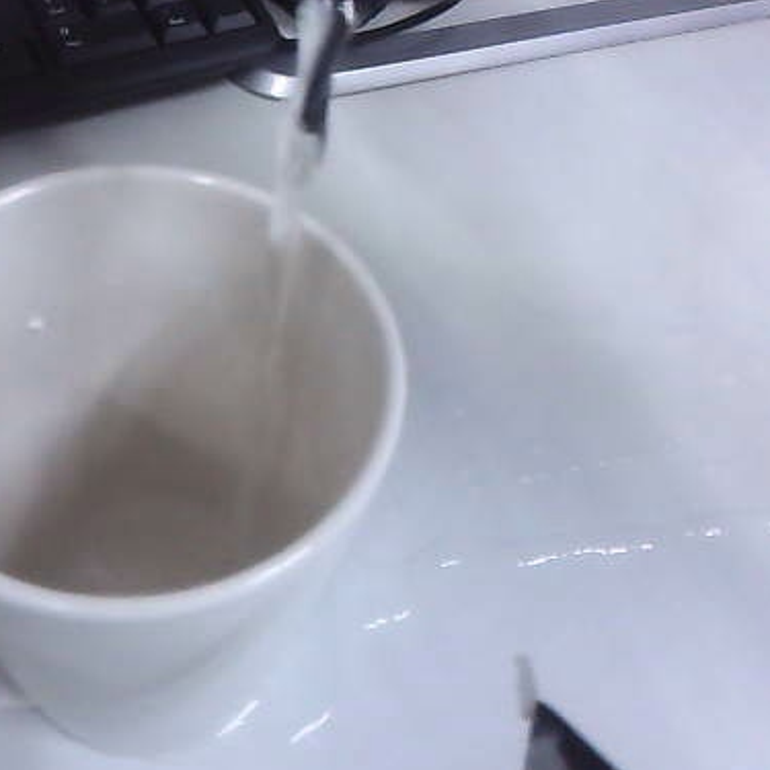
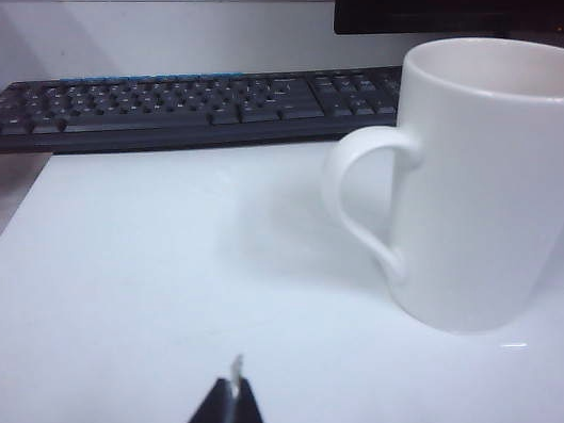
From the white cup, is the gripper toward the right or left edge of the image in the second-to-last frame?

Right.

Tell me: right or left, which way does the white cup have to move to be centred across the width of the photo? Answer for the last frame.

Left.

